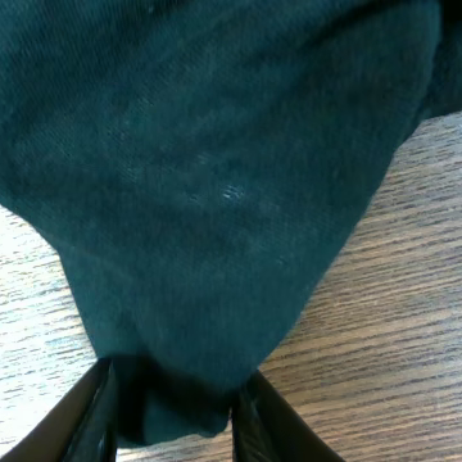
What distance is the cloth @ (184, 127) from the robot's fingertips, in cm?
approximately 5.6cm

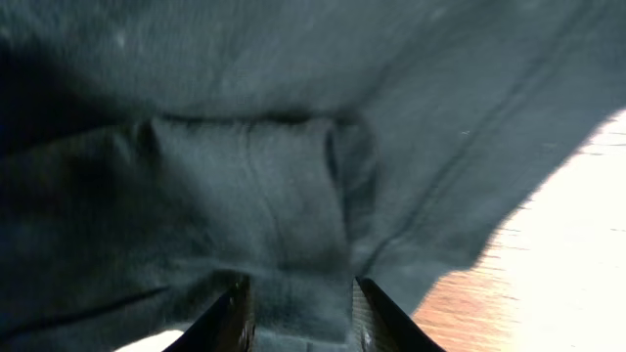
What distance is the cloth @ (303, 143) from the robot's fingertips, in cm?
approximately 4.4cm

